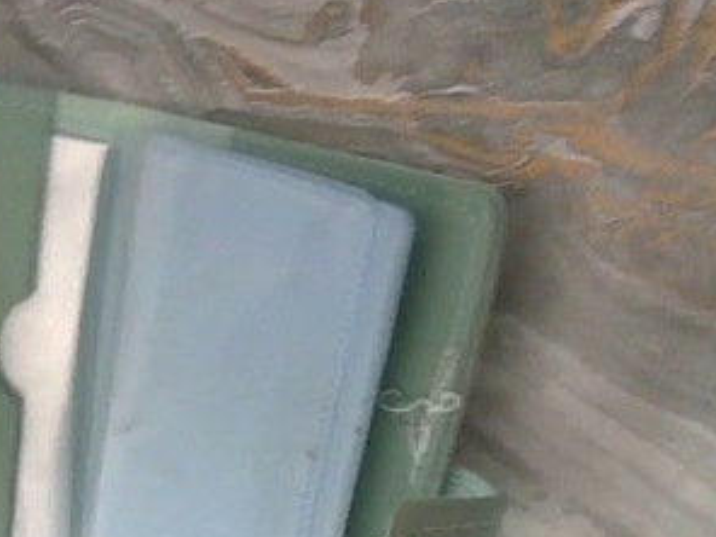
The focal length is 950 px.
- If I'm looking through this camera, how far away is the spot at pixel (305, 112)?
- approx. 0.166 m
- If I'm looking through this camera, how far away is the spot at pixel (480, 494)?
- approx. 0.154 m
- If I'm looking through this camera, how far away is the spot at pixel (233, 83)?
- approx. 0.173 m
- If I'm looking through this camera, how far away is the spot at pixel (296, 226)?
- approx. 0.151 m
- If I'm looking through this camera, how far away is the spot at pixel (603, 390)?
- approx. 0.143 m
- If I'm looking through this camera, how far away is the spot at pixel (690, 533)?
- approx. 0.137 m
